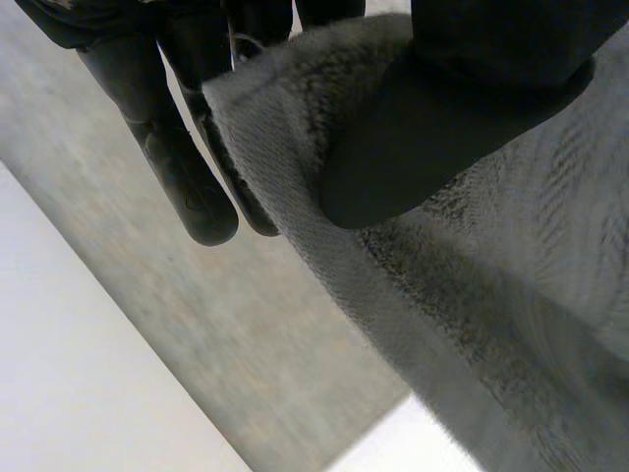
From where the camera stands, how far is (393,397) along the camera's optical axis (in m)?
0.70

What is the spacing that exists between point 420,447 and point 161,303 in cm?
48.4

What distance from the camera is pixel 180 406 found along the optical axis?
64.3 centimetres

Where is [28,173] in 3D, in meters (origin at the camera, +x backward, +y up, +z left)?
(-0.694, 0.119, 0.522)

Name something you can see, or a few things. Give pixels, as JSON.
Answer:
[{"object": "towel", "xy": [296, 129]}]

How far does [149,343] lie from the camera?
68.4 centimetres

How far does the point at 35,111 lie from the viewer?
0.70 meters

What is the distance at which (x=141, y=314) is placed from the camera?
68.7 centimetres

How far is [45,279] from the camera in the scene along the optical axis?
648mm

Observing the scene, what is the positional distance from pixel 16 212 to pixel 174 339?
1.169ft

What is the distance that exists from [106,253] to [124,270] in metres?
0.04

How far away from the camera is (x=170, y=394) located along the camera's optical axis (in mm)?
645

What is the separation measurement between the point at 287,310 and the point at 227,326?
0.365 feet

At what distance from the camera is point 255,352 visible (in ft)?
2.27

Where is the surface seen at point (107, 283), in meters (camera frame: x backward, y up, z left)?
(-0.688, -0.080, 0.373)
